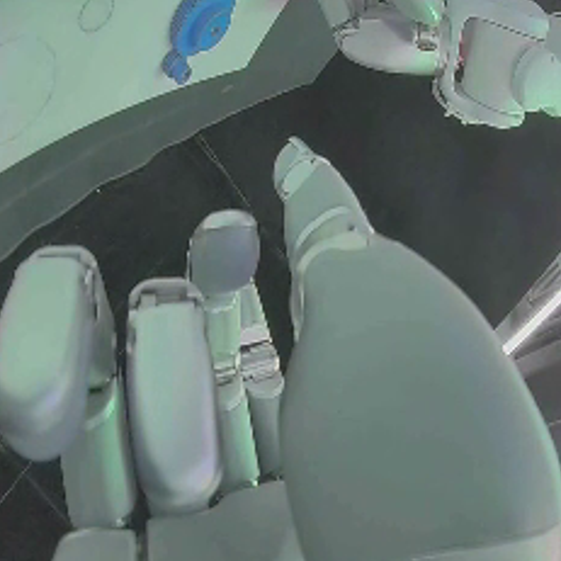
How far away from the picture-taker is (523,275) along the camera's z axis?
3.513ft

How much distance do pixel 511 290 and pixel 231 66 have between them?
4.040ft

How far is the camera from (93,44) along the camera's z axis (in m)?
0.171

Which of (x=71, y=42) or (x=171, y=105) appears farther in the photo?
(x=171, y=105)

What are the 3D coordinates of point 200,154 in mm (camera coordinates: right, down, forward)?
(-196, -242, 759)

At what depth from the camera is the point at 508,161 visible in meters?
0.939

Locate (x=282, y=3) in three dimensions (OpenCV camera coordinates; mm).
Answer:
(-3, -258, 331)

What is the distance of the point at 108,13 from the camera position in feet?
0.529

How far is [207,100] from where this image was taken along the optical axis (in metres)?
0.396

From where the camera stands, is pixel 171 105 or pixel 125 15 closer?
pixel 125 15

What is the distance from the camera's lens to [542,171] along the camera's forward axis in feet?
3.097

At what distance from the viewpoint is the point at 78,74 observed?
180 mm

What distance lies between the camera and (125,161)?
0.336 metres

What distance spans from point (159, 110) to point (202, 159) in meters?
0.456

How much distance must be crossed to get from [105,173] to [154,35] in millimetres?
147

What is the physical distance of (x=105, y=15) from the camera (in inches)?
6.34

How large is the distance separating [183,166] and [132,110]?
48.8 centimetres

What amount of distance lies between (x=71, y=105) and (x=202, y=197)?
0.584 meters

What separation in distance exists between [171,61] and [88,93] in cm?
7.5

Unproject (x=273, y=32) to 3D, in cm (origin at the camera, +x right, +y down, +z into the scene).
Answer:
(-1.5, -25.8, 38.2)
